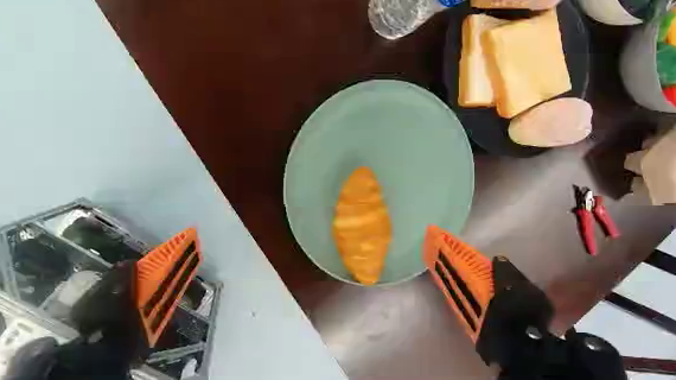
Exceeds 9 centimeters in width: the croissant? no
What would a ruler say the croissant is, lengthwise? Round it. Measured end to end, the croissant is approximately 14 centimeters.
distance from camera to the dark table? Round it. The distance between the lens and the dark table is 31 centimeters.
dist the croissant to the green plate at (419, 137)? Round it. In the real scene, the croissant and the green plate at (419, 137) are separated by 14 centimeters, point to point.
